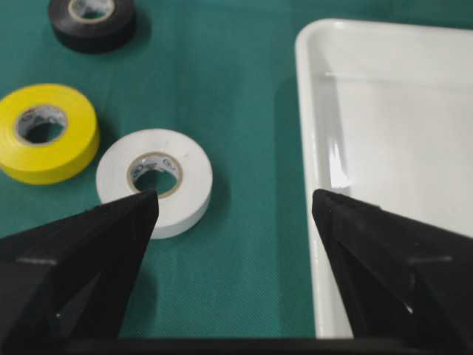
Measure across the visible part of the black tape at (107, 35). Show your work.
True size ~ 6.3 cm
Edge pixels: (52, 26), (134, 26)
Size in pixels = 134 - 52 = 82 px
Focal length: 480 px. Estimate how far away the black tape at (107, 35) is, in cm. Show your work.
Distance from the camera = focal length * true size / size in pixels = 480 * 6.3 / 82 = 36.9 cm
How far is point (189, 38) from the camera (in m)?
0.41
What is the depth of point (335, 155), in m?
0.35
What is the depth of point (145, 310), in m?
0.29
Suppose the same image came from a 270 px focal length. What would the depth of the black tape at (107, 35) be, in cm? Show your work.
Distance from the camera = focal length * true size / size in pixels = 270 * 6.3 / 82 = 20.7 cm
